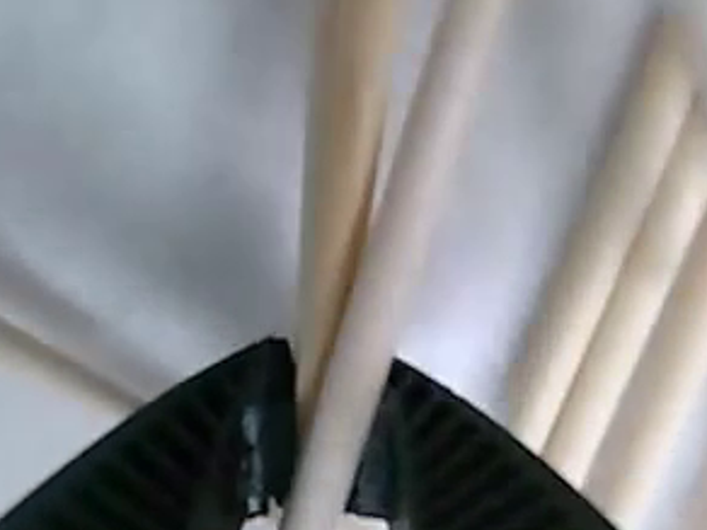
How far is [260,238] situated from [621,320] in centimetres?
4.1

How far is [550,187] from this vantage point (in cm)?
11.5

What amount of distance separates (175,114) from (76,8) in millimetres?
14

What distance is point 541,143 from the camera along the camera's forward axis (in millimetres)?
113

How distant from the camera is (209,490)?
0.108 meters

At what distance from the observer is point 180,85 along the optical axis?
0.110m

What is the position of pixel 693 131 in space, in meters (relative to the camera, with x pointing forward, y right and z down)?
(0.112, 0.035, -0.014)

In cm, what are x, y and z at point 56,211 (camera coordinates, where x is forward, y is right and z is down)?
(11.7, -3.1, -0.6)

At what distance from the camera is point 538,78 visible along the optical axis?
11.0 centimetres

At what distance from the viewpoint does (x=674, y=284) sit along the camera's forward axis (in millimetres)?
120

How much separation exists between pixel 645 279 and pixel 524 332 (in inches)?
0.57

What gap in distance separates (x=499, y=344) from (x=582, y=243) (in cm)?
1.5

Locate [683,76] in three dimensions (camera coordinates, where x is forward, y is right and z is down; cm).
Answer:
(11.0, 3.3, -1.9)

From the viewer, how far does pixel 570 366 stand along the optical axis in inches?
4.91

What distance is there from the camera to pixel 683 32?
0.353 feet

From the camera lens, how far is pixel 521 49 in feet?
0.357

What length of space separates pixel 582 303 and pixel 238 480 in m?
0.042
